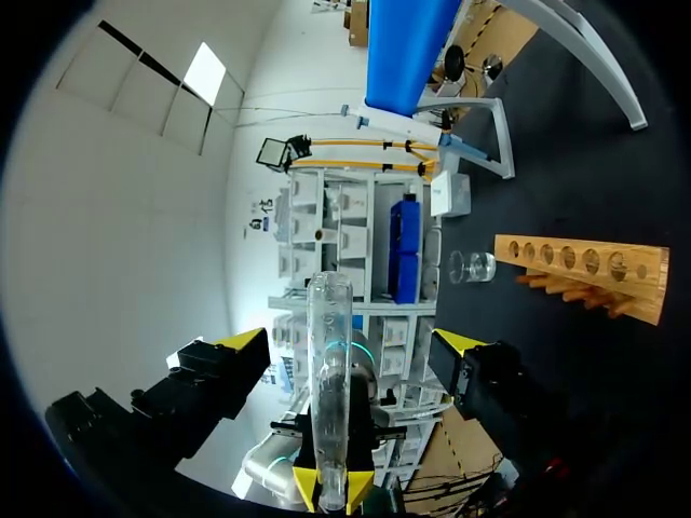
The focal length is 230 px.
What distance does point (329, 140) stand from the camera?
6.283 ft

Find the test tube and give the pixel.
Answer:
[329, 372]

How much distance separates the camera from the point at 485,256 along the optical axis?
402mm

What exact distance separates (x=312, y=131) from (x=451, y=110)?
1595 millimetres

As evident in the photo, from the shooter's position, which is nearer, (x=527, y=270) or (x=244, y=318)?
(x=527, y=270)

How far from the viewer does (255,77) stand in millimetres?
2264

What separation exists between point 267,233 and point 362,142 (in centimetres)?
139.4

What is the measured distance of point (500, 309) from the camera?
0.355 meters

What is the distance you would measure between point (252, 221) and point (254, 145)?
94.2 centimetres

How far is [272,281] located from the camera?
245.2 centimetres

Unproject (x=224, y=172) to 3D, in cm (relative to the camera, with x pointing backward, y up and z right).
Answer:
(-229.8, 97.1, -150.6)

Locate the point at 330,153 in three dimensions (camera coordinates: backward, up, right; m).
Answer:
(-2.280, 1.070, -0.208)

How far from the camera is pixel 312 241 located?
6.308 feet

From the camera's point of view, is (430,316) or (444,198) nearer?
(444,198)

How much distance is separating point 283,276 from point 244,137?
182.2 cm

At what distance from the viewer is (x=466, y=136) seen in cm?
47.0

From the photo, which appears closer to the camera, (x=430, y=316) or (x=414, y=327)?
(x=414, y=327)

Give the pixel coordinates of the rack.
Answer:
(583,263)

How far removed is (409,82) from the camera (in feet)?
0.647

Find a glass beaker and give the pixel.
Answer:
(472, 267)
